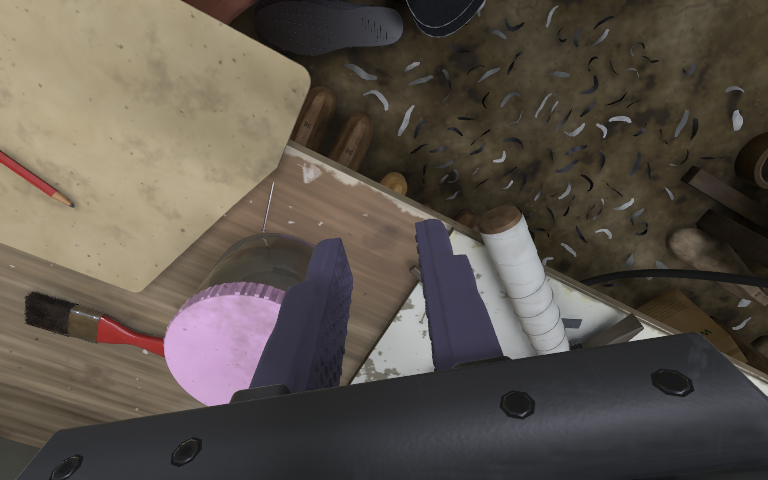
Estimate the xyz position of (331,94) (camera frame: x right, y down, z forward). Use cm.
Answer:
(-9.1, -25.2, 68.4)

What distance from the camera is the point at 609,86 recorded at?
70.9 cm

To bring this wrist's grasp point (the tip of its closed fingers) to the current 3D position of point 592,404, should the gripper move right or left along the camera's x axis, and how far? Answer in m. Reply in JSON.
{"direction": "right", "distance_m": 0.029}

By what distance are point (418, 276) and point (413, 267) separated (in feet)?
0.033

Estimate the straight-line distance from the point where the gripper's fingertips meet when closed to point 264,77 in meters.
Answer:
0.205

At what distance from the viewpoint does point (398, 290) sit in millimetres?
382

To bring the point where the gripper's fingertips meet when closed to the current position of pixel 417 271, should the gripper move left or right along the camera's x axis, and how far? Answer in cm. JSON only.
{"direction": "right", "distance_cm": 3.0}

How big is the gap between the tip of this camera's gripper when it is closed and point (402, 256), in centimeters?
21.3

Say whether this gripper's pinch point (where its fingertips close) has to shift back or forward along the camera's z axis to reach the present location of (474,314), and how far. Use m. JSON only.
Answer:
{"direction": "back", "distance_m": 0.059}

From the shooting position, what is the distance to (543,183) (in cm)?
79.3

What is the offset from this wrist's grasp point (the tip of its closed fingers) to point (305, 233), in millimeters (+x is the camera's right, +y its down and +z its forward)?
(-70, -10, 202)

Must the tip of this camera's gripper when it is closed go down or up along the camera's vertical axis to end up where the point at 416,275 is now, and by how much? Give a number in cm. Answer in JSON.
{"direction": "down", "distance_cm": 2.8}

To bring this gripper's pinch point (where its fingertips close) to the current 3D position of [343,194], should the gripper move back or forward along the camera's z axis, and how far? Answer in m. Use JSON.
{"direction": "forward", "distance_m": 0.185}

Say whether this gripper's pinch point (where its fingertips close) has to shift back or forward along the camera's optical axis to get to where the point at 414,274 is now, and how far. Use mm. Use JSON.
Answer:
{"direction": "forward", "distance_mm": 204}

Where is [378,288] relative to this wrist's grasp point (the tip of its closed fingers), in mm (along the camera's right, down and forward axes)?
(-5, 42, 229)

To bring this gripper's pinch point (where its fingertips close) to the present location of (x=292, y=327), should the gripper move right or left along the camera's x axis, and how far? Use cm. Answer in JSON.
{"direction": "left", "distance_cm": 2.4}

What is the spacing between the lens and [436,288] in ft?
0.351

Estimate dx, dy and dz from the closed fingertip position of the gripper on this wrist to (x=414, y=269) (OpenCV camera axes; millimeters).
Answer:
(28, 22, 201)
